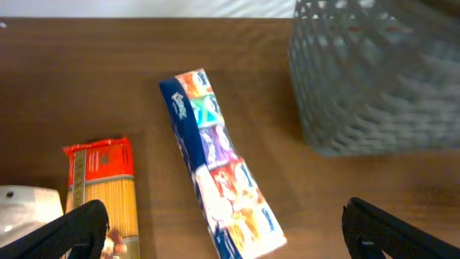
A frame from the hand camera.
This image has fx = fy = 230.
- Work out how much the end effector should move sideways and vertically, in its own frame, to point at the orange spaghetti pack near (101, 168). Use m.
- The alignment correction needed for the orange spaghetti pack near (101, 168) in the end effector's frame is 0.169 m left and 0.108 m down.
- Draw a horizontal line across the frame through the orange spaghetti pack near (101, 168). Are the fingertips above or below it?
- In the frame, the fingertips are below the orange spaghetti pack near (101, 168).
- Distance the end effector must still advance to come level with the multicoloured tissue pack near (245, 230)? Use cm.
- Moving straight along its axis, the tool tip reaches the level of the multicoloured tissue pack near (245, 230) after 10.7 cm.
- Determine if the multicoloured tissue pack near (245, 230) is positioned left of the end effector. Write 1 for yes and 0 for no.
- 0
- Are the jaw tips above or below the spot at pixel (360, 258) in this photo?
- In the photo, the jaw tips are above the spot at pixel (360, 258).
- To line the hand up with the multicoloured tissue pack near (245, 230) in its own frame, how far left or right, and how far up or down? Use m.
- To line the gripper up with the multicoloured tissue pack near (245, 230) in its own frame, it should move 0.017 m right and 0.135 m down.
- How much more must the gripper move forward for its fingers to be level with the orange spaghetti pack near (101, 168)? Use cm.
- Projected onto the approach axis, the distance from the fingertips to the orange spaghetti pack near (101, 168) comes to 18.0 cm.
